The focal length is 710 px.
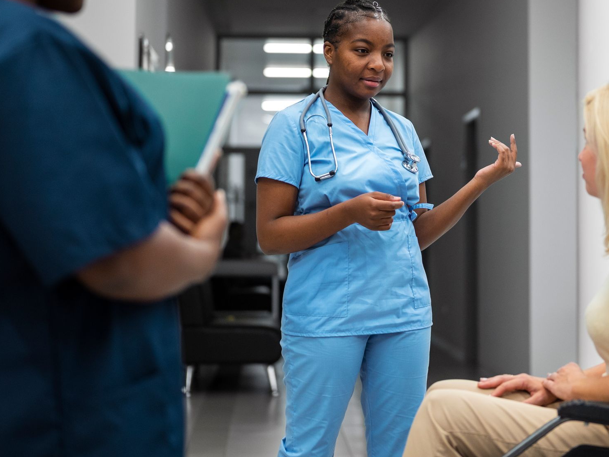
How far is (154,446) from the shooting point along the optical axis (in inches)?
30.2

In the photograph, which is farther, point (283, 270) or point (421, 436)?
point (283, 270)

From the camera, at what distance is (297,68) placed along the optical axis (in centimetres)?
1001

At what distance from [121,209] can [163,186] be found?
0.10 meters

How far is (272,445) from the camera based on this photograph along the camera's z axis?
11.6ft

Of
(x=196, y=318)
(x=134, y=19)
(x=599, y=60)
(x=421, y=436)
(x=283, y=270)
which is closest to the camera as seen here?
(x=421, y=436)

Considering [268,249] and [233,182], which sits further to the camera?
[233,182]

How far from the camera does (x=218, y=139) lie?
815 mm

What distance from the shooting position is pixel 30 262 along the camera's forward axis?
26.1 inches

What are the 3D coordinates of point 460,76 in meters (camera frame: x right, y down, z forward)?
(1.47, -1.44, 6.62)

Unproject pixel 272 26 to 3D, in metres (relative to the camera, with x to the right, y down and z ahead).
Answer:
(-0.43, -2.70, 9.46)

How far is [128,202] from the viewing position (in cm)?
66

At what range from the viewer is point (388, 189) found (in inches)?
67.1

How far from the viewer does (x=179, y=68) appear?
5.41 metres

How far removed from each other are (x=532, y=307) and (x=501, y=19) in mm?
2168

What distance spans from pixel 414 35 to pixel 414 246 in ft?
26.6

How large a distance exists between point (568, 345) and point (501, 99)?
186cm

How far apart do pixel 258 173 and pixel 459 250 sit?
524 cm

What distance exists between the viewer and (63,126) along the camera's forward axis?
0.65 m

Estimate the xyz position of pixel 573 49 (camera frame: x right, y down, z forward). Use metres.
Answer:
(1.71, -1.14, 4.44)

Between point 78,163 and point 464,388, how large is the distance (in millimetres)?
1227

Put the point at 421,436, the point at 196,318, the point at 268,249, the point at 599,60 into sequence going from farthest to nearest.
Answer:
1. the point at 196,318
2. the point at 599,60
3. the point at 268,249
4. the point at 421,436

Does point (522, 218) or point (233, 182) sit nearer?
point (522, 218)
